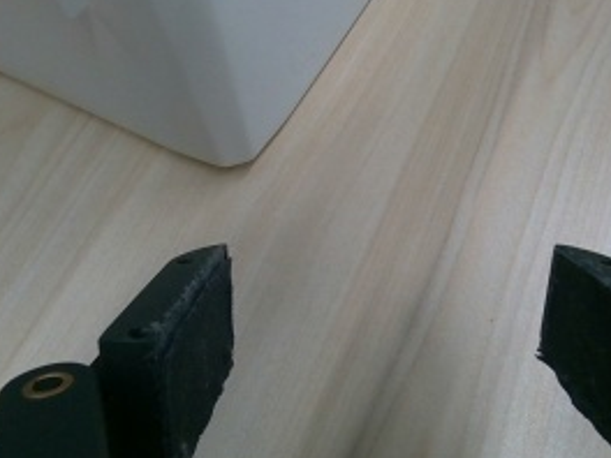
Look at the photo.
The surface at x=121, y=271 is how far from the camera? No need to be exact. Somewhere near 17 centimetres.
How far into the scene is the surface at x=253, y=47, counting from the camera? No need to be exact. The depth is 14 centimetres.
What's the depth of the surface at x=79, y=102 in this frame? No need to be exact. Roughly 19 centimetres from the viewpoint.
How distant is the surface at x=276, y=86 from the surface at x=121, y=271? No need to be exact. 8 centimetres
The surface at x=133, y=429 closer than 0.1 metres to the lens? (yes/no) Yes
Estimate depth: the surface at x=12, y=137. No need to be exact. About 19 centimetres.
